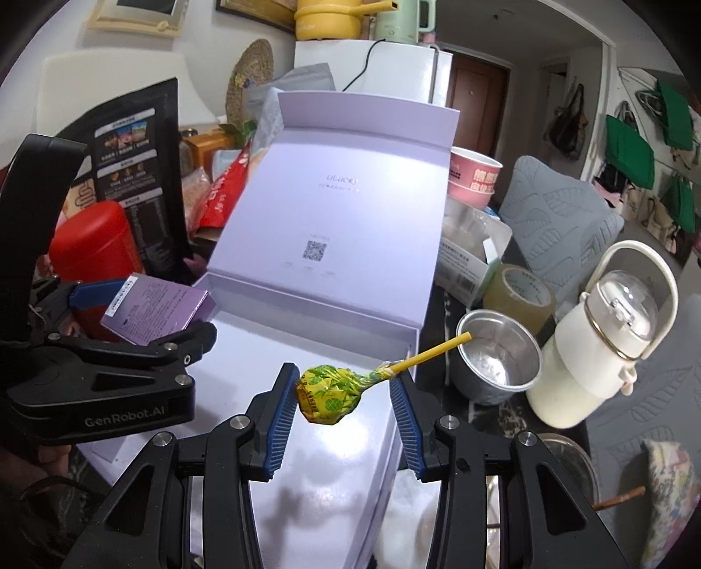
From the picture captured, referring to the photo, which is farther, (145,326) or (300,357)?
(300,357)

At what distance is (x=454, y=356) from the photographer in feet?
0.768

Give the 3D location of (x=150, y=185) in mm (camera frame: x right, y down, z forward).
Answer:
(-228, -133, 235)

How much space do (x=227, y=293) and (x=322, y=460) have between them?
0.189m

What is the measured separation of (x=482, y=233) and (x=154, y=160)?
406mm

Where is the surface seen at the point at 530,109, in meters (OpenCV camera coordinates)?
(1.964, -2.006, 1.796)

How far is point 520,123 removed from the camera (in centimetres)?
205.4

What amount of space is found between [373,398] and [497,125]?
3.824m

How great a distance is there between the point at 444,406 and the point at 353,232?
0.614 feet

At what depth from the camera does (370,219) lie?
0.252m

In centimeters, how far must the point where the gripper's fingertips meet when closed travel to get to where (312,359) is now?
13.2

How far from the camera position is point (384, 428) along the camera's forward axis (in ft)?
0.680

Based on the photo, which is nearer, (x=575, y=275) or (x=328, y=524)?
(x=328, y=524)

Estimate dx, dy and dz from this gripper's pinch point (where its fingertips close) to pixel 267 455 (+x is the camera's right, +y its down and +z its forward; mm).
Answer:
(-23, 8, -64)

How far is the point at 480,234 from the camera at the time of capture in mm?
301

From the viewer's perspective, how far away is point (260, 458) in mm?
63

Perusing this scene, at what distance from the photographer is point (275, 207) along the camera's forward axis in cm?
26.7

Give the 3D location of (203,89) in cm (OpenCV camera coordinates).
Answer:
(-33.3, -49.4, 42.8)

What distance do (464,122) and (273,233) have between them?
368.6cm

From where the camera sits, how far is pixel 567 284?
34.4 cm

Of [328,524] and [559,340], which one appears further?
[559,340]

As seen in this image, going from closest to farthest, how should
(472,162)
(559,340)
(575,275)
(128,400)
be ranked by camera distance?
(128,400)
(559,340)
(472,162)
(575,275)

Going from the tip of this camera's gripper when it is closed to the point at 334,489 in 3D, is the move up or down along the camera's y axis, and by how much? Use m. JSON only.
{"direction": "down", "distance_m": 0.107}

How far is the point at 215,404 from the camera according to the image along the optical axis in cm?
20.7

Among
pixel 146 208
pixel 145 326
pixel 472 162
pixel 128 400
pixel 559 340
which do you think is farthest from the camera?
pixel 472 162

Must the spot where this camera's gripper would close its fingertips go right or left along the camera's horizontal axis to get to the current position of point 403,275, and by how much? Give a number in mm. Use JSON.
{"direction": "right", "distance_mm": 51}

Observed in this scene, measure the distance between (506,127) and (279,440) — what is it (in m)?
3.715
